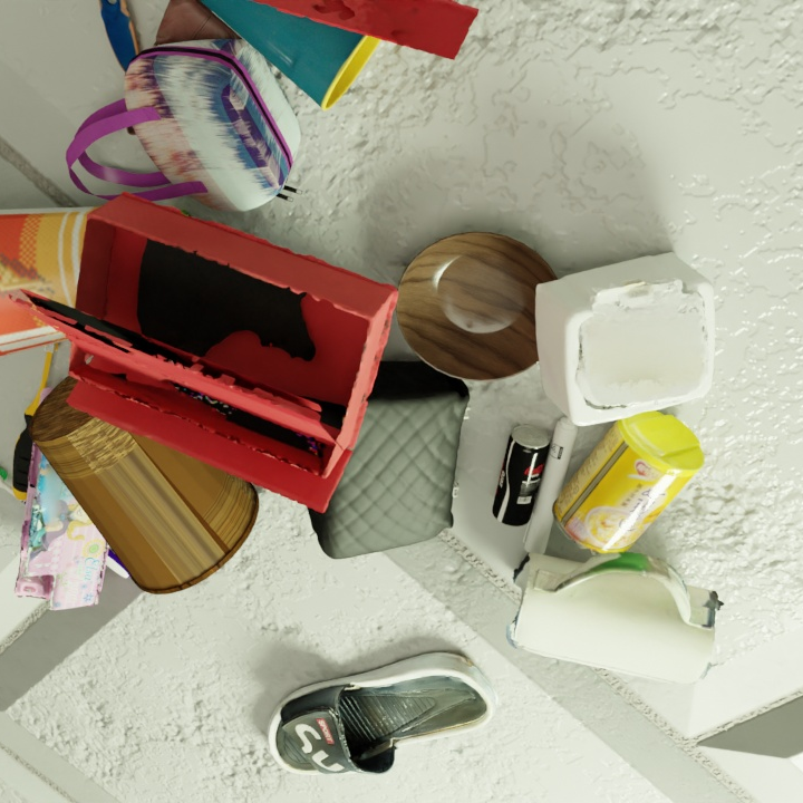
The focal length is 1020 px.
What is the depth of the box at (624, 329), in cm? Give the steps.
Opposite edges: (536, 339), (715, 339)
Real size across the line of sight ≈ 12.0 cm
Size in the image = 715 − 536 = 179 px
Depth = focal length × real size / size in the image = 1020 × 12.0 / 179 = 68.4 cm
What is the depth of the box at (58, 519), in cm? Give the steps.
Opposite edges: (37, 446), (20, 597)
Real size across the line of sight ≈ 14.0 cm
Size in the image = √((37 − 20)² + (597 − 446)²) = 152 px
Depth = focal length × real size / size in the image = 1020 × 14.0 / 152 = 93.9 cm
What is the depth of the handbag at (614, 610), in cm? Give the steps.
Opposite edges: (522, 589), (715, 634)
Real size across the line of sight ≈ 15.2 cm
Size in the image = √((715 − 522)² + (634 − 589)²) = 198 px
Depth = focal length × real size / size in the image = 1020 × 15.2 / 198 = 78.3 cm
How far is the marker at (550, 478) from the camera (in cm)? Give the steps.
Opposite edges: (569, 418), (532, 555)
Real size across the line of sight ≈ 11.5 cm
Size in the image = √((569 − 532)² + (555 − 418)²) = 142 px
Depth = focal length × real size / size in the image = 1020 × 11.5 / 142 = 82.6 cm
